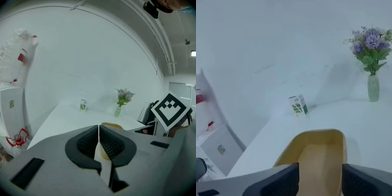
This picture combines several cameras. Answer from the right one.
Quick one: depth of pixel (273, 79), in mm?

Close to 598 mm.

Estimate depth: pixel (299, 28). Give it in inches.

19.8 in from the camera.

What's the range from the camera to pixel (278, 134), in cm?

The camera is 41.3 cm from pixel (278, 134).

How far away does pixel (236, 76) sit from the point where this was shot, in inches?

Approximately 25.3 in.

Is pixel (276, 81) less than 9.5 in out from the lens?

no

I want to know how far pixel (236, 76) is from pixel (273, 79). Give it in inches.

Roughly 10.8 in in a straight line.

